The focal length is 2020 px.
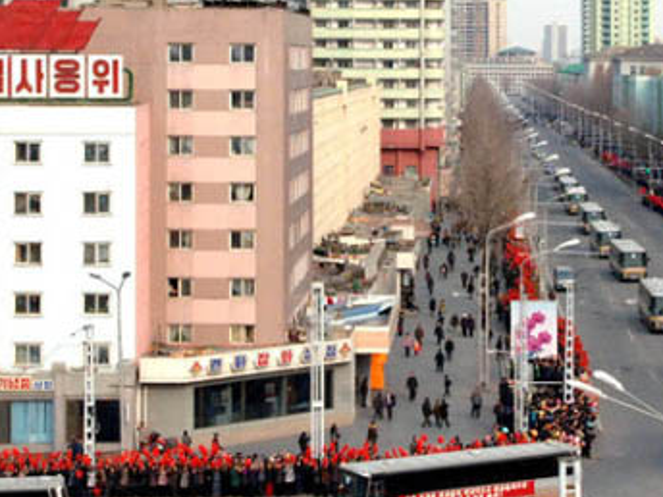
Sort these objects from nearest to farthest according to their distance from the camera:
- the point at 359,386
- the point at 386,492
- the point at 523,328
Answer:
the point at 386,492, the point at 523,328, the point at 359,386

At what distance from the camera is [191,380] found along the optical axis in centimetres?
6403

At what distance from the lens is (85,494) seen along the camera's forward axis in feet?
183

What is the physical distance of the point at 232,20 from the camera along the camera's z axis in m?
67.1

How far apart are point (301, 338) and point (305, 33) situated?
38.4 feet

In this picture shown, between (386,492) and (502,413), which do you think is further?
(502,413)

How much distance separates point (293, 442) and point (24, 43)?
15.5 meters

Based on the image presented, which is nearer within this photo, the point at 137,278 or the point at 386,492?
the point at 386,492

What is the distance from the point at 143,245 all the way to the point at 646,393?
19.8m

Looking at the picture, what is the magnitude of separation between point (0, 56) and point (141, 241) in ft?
24.0

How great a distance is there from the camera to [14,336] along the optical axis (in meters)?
64.5

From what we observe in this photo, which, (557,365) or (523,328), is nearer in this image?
(523,328)

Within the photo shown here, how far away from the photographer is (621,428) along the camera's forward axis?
66.6m

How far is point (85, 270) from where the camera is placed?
212 feet

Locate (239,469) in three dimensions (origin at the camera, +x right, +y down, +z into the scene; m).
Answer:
(-2.51, 6.08, 56.27)

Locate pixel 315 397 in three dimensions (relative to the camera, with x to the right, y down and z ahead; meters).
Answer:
(-0.47, 4.39, 59.80)

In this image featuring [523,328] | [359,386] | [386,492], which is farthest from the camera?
[359,386]

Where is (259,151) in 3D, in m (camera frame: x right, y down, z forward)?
(-2.40, -3.25, 67.75)

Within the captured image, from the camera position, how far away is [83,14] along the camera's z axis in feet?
220

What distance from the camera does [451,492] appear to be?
166 ft

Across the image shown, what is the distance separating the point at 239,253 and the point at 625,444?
1443 centimetres

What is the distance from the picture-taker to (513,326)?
62519 mm

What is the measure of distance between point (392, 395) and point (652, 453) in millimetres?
12175
